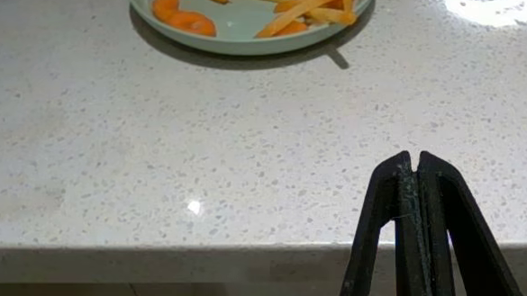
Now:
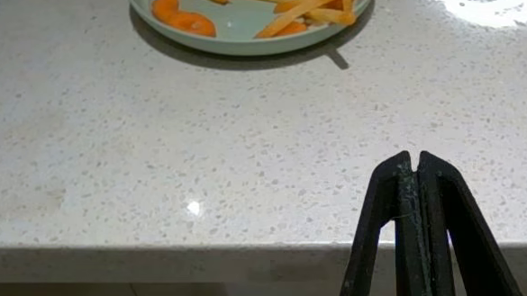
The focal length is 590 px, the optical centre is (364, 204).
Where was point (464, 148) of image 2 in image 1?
[465, 149]
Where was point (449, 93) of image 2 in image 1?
[450, 93]
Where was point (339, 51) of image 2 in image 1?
[339, 51]
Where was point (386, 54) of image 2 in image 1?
[387, 54]
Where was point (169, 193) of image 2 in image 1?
[169, 194]
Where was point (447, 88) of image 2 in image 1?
[447, 88]
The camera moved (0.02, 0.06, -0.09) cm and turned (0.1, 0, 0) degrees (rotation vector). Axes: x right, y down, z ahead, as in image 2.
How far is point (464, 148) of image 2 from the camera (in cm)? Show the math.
In image 1: (465, 149)
Lens distortion: small
With the camera's turn undone = (465, 149) rotated by (-0.1, 0, 0) degrees = (465, 150)
Shift in y = 150 − 148 = 2 px, too small to triangulate
Depth by eye ≈ 38.0 cm
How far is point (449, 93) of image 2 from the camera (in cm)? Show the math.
In image 1: (450, 93)
Lens distortion: small
With the camera's turn undone = (450, 93) rotated by (-0.1, 0, 0) degrees = (450, 94)
Shift in x = 450 − 449 = 1 px, too small to triangulate
Depth by eye ≈ 41.6 cm
